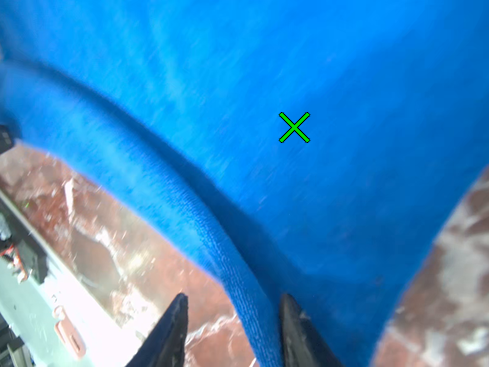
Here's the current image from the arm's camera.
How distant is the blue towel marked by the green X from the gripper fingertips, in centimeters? 7.7
